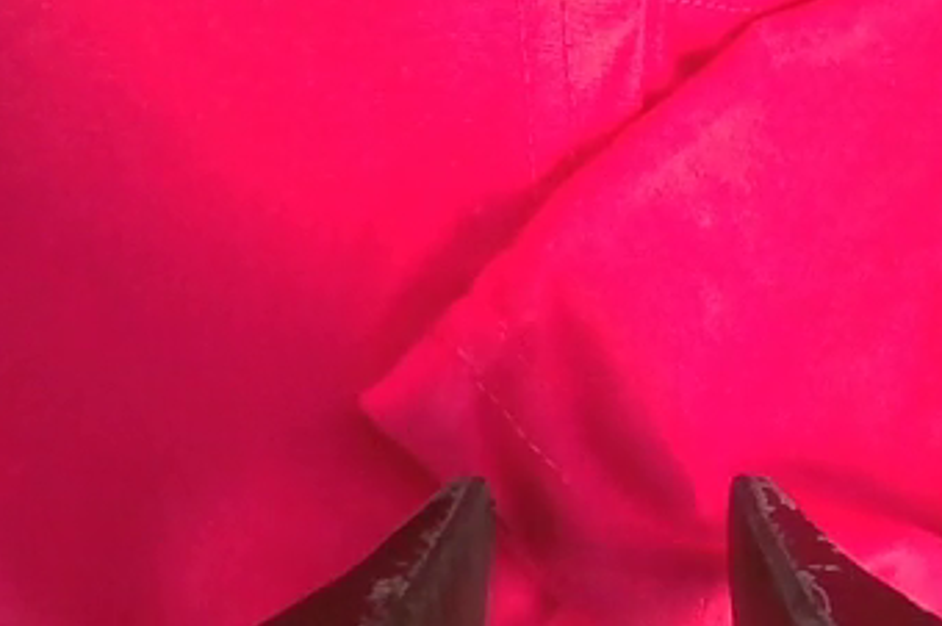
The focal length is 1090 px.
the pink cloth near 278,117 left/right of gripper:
left
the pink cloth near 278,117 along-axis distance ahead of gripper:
26 millimetres
